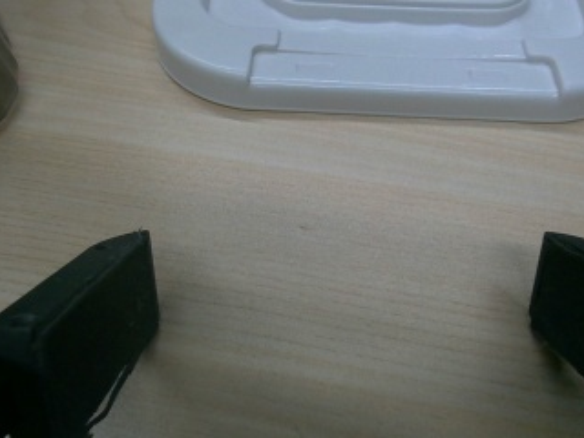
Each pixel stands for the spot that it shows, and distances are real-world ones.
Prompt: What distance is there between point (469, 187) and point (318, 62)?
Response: 2.3 inches

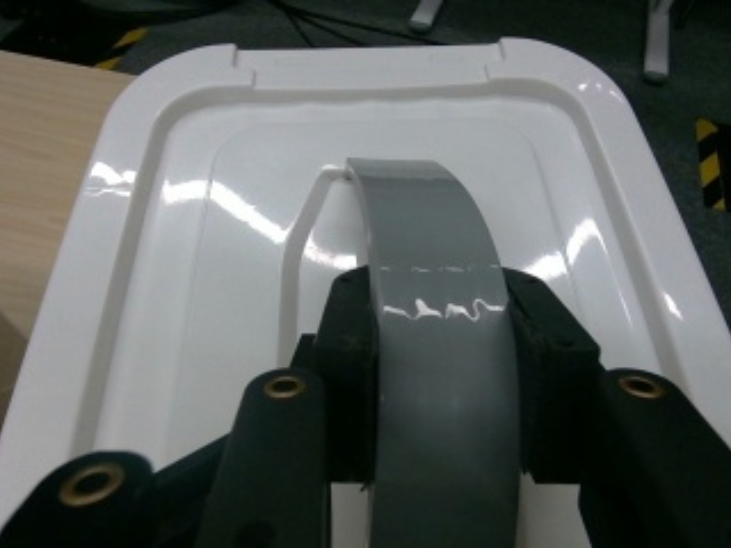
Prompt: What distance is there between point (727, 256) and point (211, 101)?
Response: 49.2 inches

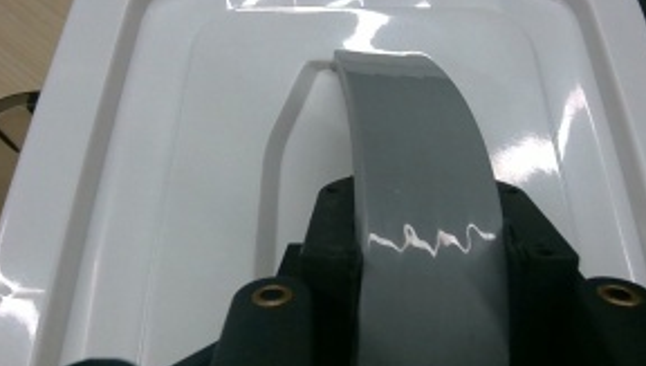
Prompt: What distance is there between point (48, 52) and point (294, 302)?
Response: 17.9 inches

